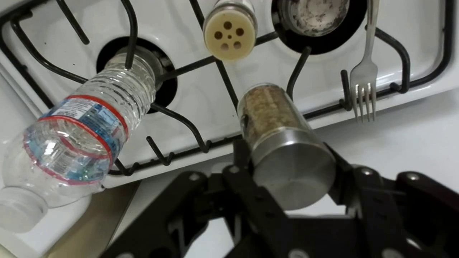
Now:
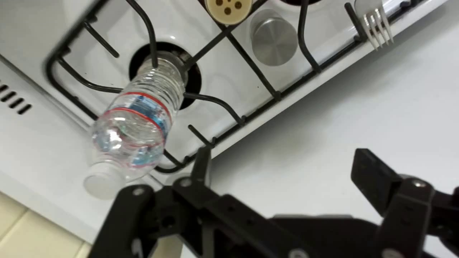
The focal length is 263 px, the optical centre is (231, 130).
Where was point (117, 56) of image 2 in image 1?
[86, 42]
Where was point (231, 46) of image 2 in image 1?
[218, 68]
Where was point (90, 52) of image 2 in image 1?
[57, 23]
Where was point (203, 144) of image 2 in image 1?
[156, 157]
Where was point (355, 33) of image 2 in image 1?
[342, 96]
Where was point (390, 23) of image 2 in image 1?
[377, 98]
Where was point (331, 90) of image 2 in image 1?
hidden
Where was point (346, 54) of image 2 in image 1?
[327, 113]
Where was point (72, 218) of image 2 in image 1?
out of view
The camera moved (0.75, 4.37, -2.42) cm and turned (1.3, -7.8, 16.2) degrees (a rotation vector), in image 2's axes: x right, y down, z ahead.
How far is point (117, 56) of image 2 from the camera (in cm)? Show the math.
Same point in image 1: (86, 42)
Lens distortion: small
Without the rotation = (86, 42) rotated by (-1.3, 7.8, -16.2) degrees = (114, 90)
Parallax in y = 90 − 56 = 34 px
Pixels from centre = 90 − 130 = -40 px
Depth = (focal length × move down − pixels from centre × move ahead) / parallax = (263 × 4.37 − (-40) × (-2.42)) / 34 = (1149.31 − 96.8) / 34 = 1052.51 / 34 = 31.0 cm
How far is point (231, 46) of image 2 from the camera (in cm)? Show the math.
Same point in image 1: (218, 68)
Lens distortion: small
Without the rotation = (218, 68) rotated by (-1.3, 7.8, -16.2) degrees = (237, 75)
Parallax in y = 75 − 46 = 29 px
Pixels from centre = 75 − 130 = -55 px
Depth = (focal length × move down − pixels from centre × move ahead) / parallax = (263 × 4.37 − (-55) × (-2.42)) / 29 = (1149.31 − 133.1) / 29 = 1016.21 / 29 = 35.0 cm
